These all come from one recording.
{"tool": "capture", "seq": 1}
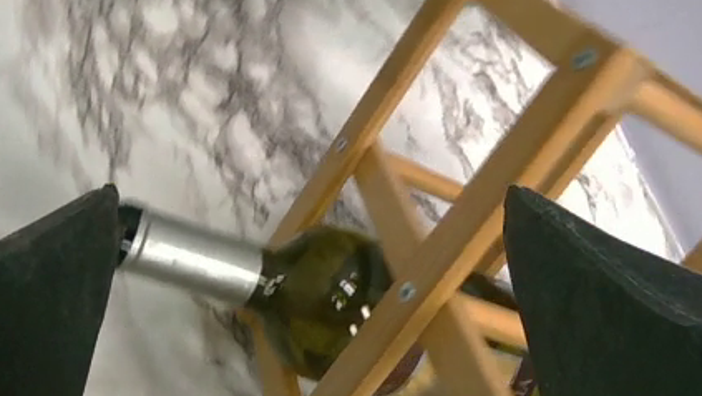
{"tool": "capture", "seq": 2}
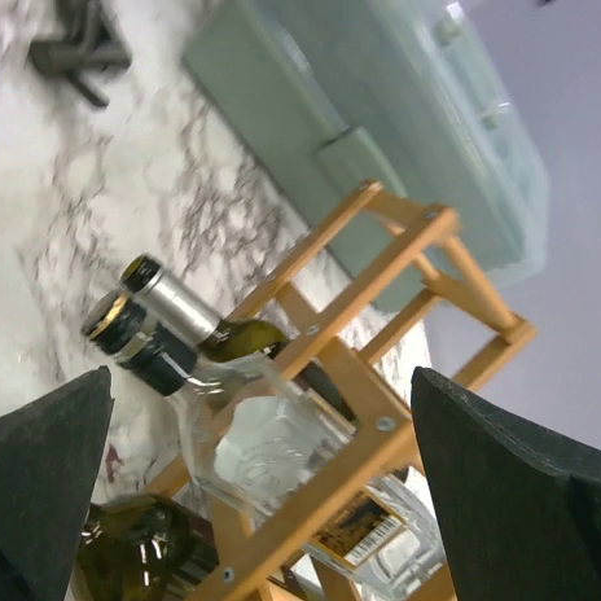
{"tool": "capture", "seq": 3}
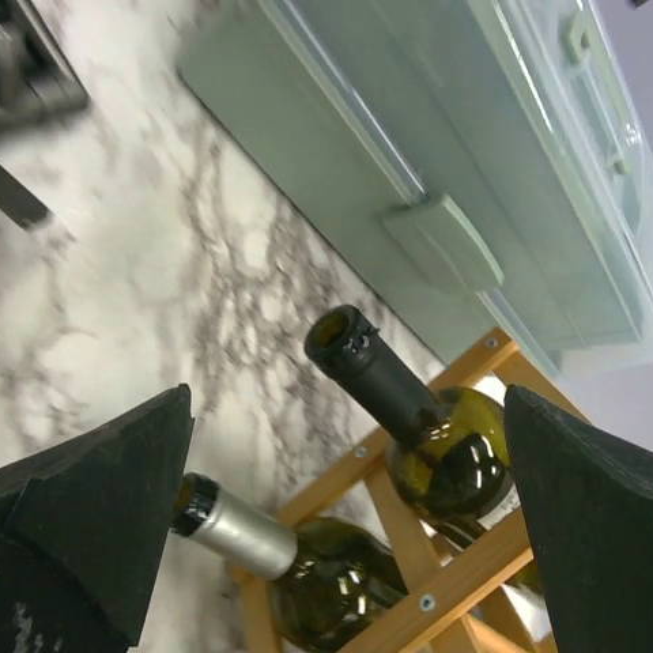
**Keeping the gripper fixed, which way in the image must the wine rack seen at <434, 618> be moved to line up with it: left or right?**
left

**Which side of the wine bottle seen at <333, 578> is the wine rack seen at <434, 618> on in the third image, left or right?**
right

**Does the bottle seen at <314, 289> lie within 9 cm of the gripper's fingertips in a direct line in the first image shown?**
no

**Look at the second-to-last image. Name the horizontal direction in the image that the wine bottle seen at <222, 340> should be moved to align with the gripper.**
right

